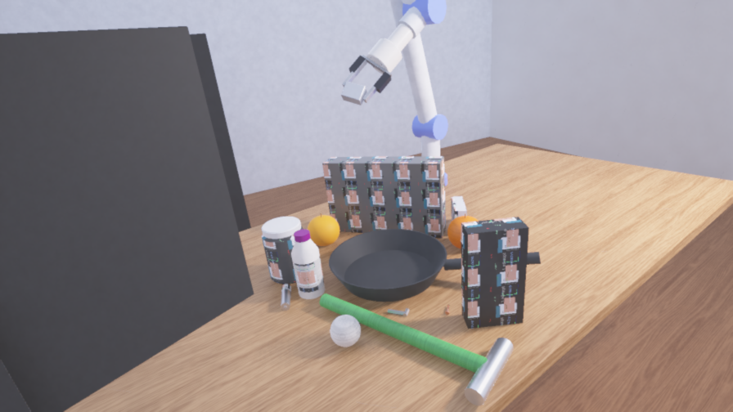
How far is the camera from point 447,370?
0.57 metres

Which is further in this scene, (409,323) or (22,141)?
(409,323)

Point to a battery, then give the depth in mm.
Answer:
(285, 297), 751 mm

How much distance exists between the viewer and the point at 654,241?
837mm

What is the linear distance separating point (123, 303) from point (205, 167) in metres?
0.17

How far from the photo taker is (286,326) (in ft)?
2.29

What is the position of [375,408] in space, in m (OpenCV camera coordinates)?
(0.011, 0.269, 0.525)

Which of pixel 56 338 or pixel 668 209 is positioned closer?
pixel 56 338

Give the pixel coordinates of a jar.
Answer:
(281, 248)

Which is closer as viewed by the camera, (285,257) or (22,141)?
(22,141)

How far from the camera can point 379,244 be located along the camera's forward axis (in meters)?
0.91

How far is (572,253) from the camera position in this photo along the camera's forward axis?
0.82 meters

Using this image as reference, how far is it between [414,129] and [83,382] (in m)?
1.01

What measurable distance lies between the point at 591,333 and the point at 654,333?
0.26 m

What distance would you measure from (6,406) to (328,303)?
1.479ft

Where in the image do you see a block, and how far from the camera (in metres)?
[353, 93], 0.965 metres

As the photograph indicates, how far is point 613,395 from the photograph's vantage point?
4.770 ft

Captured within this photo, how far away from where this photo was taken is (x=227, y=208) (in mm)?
487

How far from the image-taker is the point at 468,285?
61.4cm

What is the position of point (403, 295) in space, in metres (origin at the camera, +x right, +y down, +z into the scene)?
(0.068, 0.164, 0.724)

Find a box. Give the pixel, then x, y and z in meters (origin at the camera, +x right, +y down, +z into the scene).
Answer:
(387, 193), at (0.050, -0.030, 0.943)
